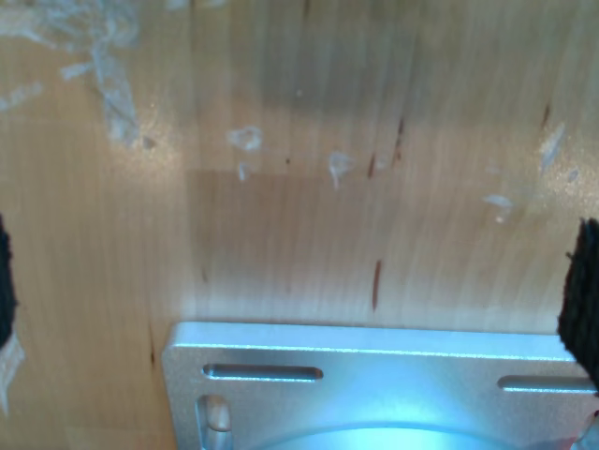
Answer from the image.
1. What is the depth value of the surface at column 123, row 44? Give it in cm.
10
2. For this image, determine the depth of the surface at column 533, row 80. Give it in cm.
11
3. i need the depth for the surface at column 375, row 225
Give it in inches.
5
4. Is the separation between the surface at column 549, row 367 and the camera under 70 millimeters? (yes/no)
No.
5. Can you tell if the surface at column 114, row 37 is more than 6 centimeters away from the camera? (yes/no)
Yes.
